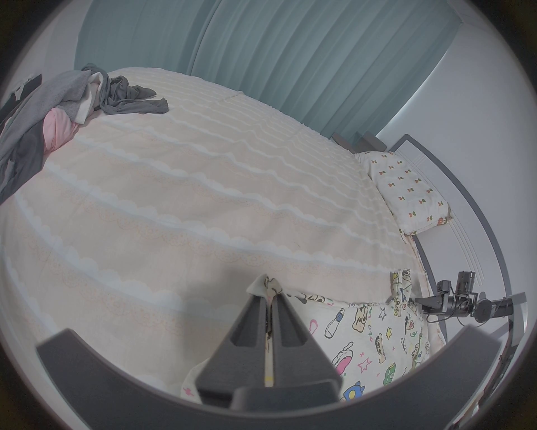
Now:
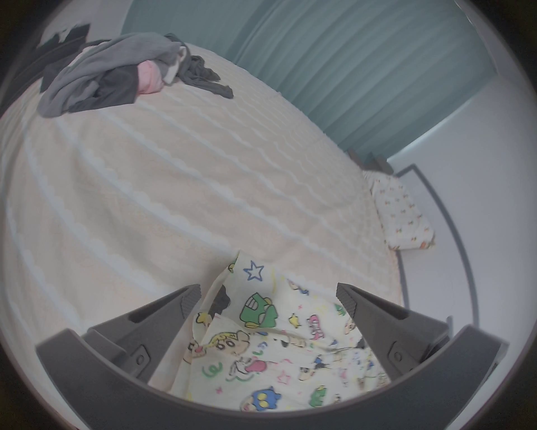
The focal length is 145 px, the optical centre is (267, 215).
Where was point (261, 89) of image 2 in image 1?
[214, 92]
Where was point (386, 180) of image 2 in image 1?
[382, 158]
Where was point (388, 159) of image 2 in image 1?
[377, 135]
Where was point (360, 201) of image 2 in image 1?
[363, 194]
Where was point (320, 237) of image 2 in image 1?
[325, 289]
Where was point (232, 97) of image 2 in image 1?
[166, 110]
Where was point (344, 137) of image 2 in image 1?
[324, 123]
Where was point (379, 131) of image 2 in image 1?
[360, 107]
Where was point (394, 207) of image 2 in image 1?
[400, 187]
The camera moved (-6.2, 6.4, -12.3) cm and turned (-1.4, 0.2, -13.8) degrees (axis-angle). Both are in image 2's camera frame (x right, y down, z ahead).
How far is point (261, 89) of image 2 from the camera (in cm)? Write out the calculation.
Same point in image 1: (214, 92)
Lens distortion: too large to triangulate
Estimated depth ≈ 60.3 cm
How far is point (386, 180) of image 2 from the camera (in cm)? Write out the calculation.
Same point in image 1: (382, 158)
Lens distortion: too large to triangulate
Estimated depth ≈ 89.1 cm
